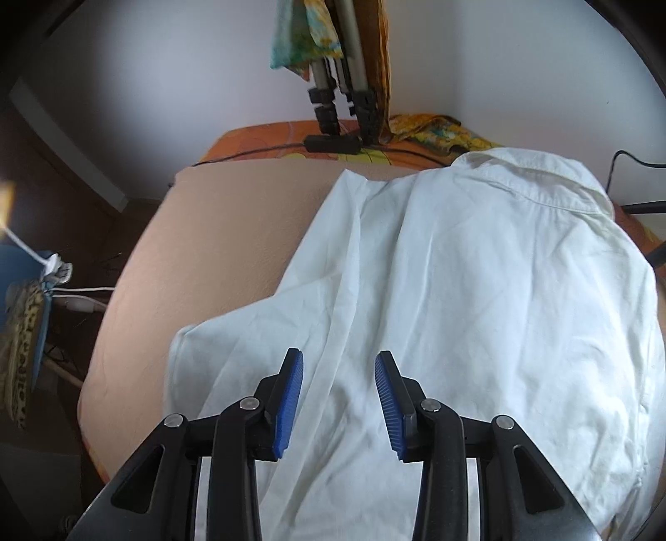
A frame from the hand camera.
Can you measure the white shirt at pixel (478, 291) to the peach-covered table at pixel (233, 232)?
24 centimeters
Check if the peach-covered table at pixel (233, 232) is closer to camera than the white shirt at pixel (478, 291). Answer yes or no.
no
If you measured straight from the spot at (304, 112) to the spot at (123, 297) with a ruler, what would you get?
38 centimeters
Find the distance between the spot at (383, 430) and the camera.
14 centimeters
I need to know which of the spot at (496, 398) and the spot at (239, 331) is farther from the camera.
the spot at (239, 331)
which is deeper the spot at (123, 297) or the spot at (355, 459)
the spot at (123, 297)
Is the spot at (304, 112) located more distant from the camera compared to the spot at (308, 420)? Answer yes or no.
yes
